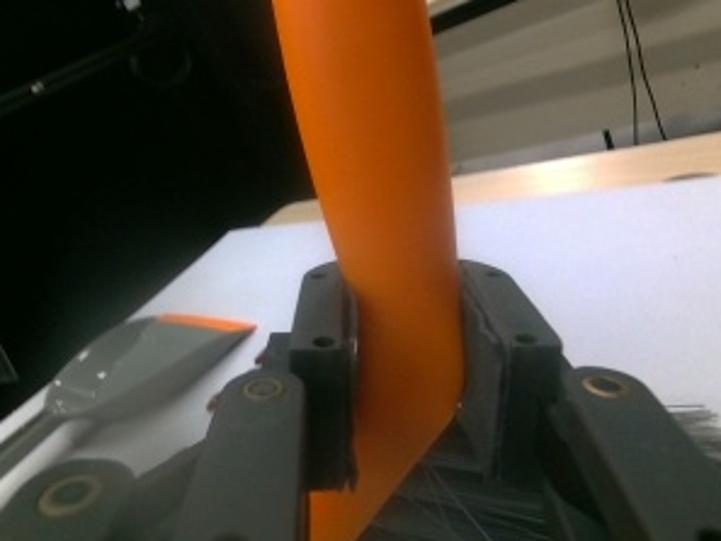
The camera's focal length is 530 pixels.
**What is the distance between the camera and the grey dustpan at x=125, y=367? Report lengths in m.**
Measured from the camera, the grey dustpan at x=125, y=367 is 0.508 m away.

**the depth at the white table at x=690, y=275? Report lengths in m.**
The camera is separated from the white table at x=690, y=275 by 0.270 m.

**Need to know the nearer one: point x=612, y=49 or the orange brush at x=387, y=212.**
For point x=612, y=49 versus the orange brush at x=387, y=212, closer to the camera is the orange brush at x=387, y=212.

